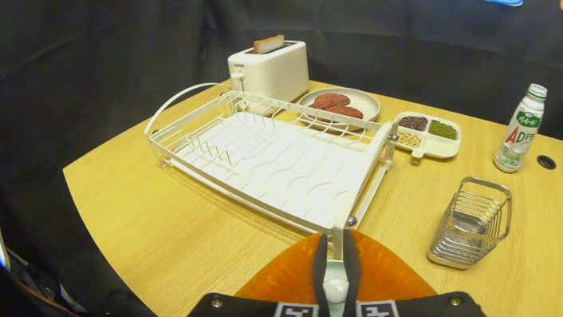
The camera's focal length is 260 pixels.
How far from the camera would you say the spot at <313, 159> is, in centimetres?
about 44.9 cm
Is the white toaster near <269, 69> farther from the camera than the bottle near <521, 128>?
yes
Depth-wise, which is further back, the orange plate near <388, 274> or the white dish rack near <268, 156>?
the white dish rack
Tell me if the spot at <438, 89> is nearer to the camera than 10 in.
no
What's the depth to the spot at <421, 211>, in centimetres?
about 33.8 cm
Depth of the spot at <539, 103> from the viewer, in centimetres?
about 25.9 cm
